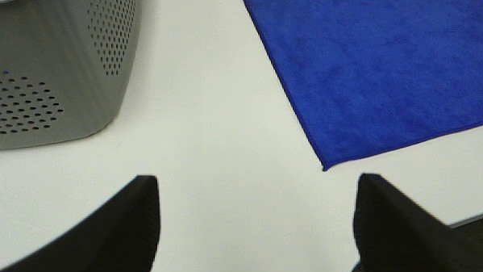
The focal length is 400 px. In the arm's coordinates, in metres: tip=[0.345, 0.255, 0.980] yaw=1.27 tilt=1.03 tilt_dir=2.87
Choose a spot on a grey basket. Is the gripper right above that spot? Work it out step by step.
Grey basket: pixel (70, 24)
Spot straight below the gripper: below the picture
Gap right in the picture ≈ -0.163 m
Gap up in the picture ≈ 0.213 m
Picture right, in the arm's axes = (cos(yaw), sin(yaw)) = (cos(1.27), sin(1.27)) = (0.296, 0.955)
Picture up, in the arm's axes = (-sin(yaw), cos(yaw)) = (-0.955, 0.296)
Move = gap right × picture right + gap up × picture up = -0.163 × (0.296, 0.955) + 0.213 × (-0.955, 0.296) = (-0.252, -0.093) m
Target = tip + move = (0.345, 0.255) + (-0.252, -0.093) = (0.093, 0.162) m
Distance to move = √((-0.252)² + (-0.093)²) = 0.269 m
Lined up (within 0.02 m)? 0.269 ≥ 0.02, so no
